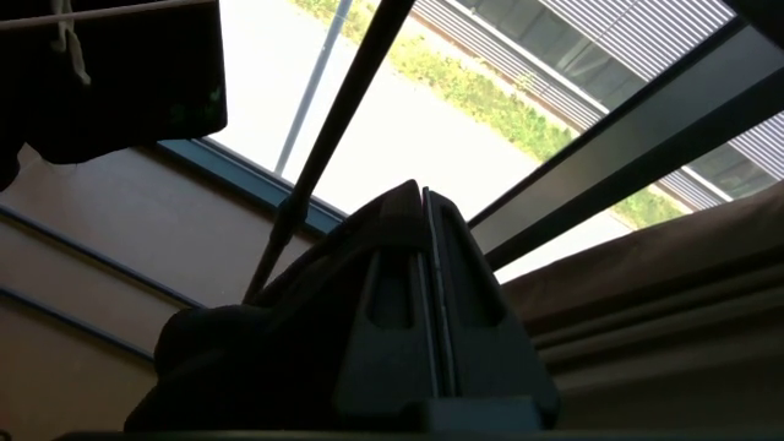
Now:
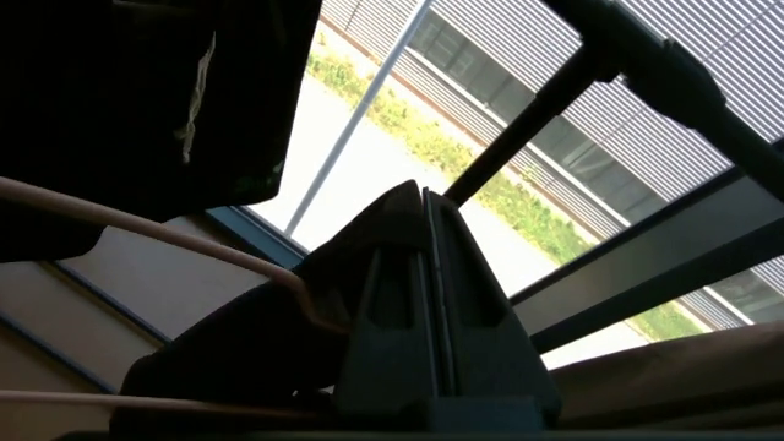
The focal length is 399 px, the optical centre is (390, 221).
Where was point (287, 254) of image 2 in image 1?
[279, 193]
